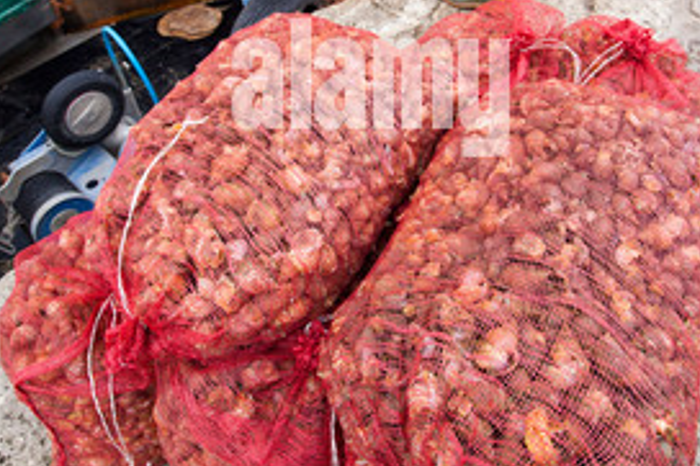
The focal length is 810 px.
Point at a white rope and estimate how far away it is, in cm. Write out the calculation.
Position in the image: (135, 202)
Edges: (124, 310), (186, 119)
Apparent size = √((186 - 124)² + (310 - 119)²) = 201 px
Real size ≈ 30.5 cm
Depth = focal length · real size / apparent size = 810 · 30.5 / 201 = 122.9 cm
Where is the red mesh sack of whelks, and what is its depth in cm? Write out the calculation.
Position in the image: (258, 186)
Edges: (150, 346), (371, 34)
Apparent size = √((371 - 150)² + (346 - 34)²) = 382 px
Real size ≈ 58.1 cm
Depth = focal length · real size / apparent size = 810 · 58.1 / 382 = 123.2 cm
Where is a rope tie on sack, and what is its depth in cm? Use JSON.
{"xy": [124, 328], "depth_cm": 118.0}
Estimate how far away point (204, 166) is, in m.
1.234
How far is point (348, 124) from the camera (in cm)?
134.0
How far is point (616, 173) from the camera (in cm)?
123.0
